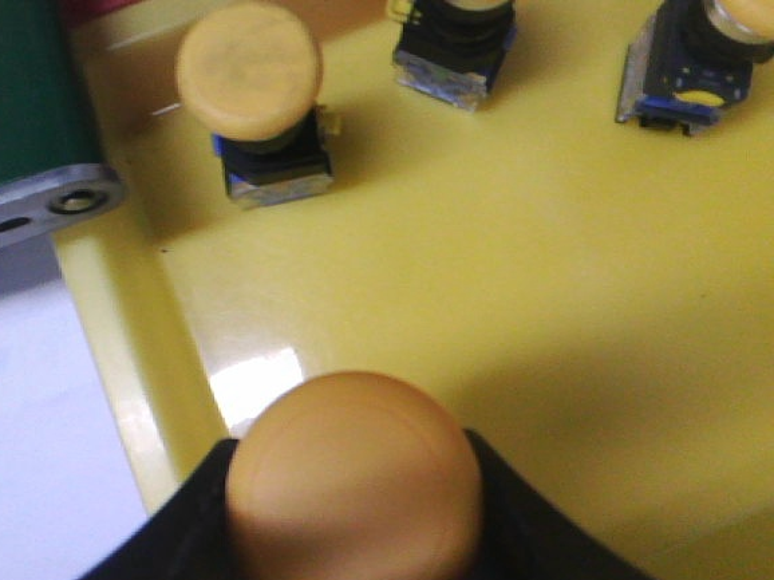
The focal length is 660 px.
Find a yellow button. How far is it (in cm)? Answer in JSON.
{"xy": [355, 488], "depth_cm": 8.6}
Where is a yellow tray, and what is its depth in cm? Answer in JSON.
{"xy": [557, 267], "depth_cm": 23.8}
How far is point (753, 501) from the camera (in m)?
0.23
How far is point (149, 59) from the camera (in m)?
0.23
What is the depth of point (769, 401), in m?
0.23
